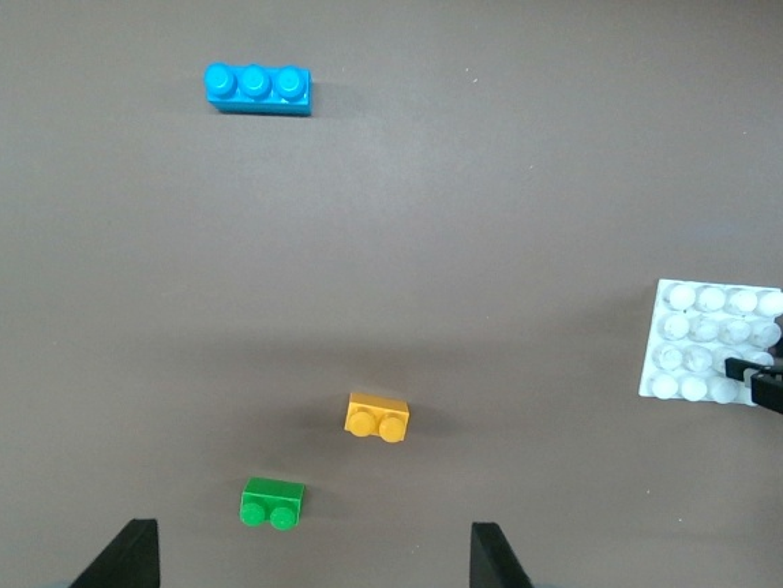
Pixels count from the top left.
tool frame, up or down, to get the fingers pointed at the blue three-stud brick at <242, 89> Up
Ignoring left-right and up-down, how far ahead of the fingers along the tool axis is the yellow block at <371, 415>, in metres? 0.367 metres
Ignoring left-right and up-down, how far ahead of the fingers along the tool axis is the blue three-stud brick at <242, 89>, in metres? 0.338 metres
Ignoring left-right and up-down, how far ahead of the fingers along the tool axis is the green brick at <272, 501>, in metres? 0.379 metres
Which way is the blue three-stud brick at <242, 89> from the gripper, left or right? Left
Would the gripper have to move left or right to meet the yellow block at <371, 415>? Right
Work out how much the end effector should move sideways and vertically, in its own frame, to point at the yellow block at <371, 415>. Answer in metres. 0.031 metres right, 0.053 metres down
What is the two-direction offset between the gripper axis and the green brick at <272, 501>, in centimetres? 7.3 centimetres left, 14.8 centimetres down
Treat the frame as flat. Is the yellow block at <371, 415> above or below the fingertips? Above
